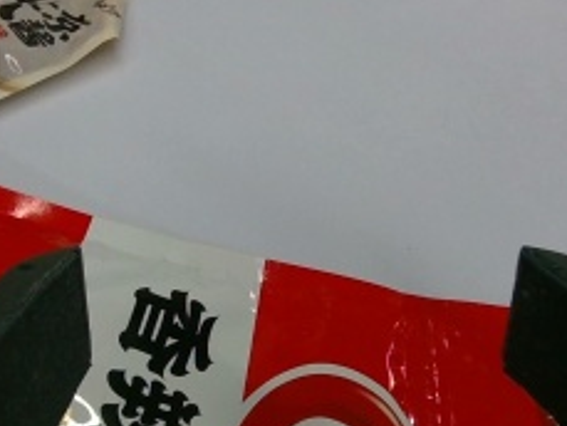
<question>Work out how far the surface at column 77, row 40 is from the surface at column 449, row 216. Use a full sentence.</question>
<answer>The distance separating the surface at column 77, row 40 and the surface at column 449, row 216 is roughly 167 mm.</answer>
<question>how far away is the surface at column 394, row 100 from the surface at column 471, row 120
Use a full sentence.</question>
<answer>The actual distance between the surface at column 471, row 120 and the surface at column 394, row 100 is close to 37 mm.</answer>
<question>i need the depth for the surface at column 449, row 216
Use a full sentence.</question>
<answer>Measured from the camera, the surface at column 449, row 216 is 213 mm away.</answer>
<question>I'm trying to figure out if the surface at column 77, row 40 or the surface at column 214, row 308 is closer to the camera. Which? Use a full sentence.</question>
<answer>Measured from the camera, the closer of the surface at column 77, row 40 and the surface at column 214, row 308 is the surface at column 214, row 308.</answer>
